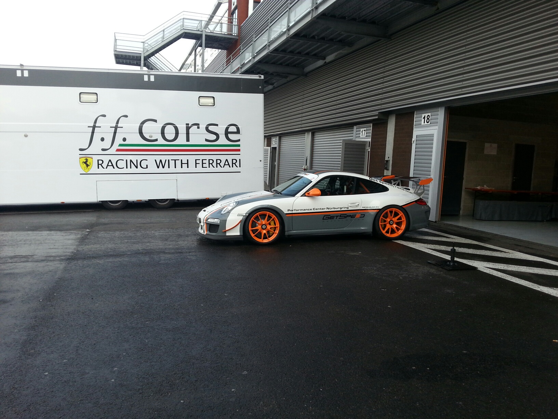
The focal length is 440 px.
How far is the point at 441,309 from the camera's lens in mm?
4691

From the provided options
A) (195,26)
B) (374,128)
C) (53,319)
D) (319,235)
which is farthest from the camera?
(195,26)

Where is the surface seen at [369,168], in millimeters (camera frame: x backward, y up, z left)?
(-14336, 1334, -2989)

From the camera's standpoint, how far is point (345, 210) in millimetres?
8125

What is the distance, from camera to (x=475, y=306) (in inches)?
190

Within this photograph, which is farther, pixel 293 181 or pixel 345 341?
pixel 293 181

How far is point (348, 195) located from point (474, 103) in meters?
4.28

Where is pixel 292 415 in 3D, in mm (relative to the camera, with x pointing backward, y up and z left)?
(-2742, -1293, -87)

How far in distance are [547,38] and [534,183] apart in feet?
23.4

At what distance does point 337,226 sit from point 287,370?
5034 mm

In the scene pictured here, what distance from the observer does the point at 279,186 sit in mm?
8969

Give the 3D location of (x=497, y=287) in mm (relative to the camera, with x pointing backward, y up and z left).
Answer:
(-5605, -997, -2811)

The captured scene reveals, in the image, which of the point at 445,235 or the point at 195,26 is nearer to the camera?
the point at 445,235

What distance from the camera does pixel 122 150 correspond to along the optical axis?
12031 millimetres

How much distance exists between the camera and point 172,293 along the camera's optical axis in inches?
200

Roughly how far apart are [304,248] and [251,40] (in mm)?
15557

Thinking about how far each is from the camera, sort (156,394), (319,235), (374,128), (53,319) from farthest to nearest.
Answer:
1. (374,128)
2. (319,235)
3. (53,319)
4. (156,394)

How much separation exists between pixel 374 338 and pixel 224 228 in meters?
4.15

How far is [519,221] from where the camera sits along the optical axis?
12.4 meters

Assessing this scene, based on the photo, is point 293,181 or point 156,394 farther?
point 293,181

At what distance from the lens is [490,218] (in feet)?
40.1

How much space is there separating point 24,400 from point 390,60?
488 inches

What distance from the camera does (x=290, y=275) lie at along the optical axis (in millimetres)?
5895
